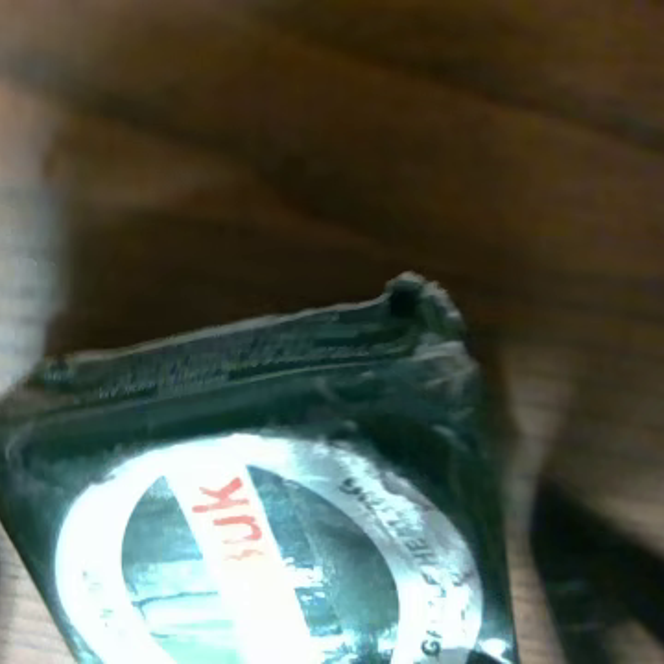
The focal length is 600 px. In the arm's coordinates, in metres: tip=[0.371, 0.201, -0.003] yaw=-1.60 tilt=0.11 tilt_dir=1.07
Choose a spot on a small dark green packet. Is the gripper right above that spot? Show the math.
Small dark green packet: at (237, 473)
Where the gripper would land: (244, 549)
Offset right in the image ≈ 0.002 m
Offset up in the image ≈ 0.028 m
Image right, in the arm's axes = (cos(yaw), sin(yaw)) = (cos(-1.60), sin(-1.60)) = (-0.029, -1.000)
Image up, in the arm's axes = (-sin(yaw), cos(yaw)) = (1.000, -0.029)
Move = offset right × image right + offset up × image up = 0.002 × (-0.029, -1.000) + 0.028 × (1.000, -0.029) = (0.028, -0.003) m
Target = tip + move = (0.371, 0.201) + (0.028, -0.003) = (0.399, 0.198) m
Length of the move = √(0.028² + (-0.003)²) = 0.028 m
Lined up (within 0.02 m)? 0.028 ≥ 0.02, so no
